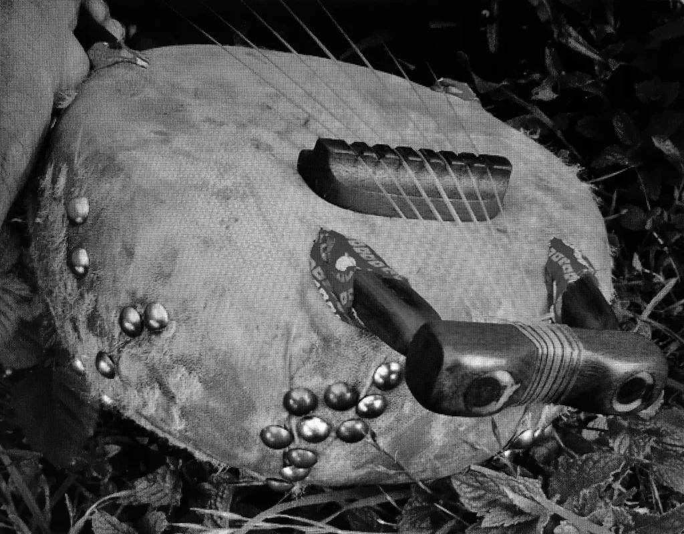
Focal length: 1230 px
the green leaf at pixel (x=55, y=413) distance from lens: 33 inches
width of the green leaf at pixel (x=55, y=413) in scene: 2 inches
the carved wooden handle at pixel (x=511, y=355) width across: 2 inches
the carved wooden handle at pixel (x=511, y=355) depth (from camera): 25 inches
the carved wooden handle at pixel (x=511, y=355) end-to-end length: 6 inches
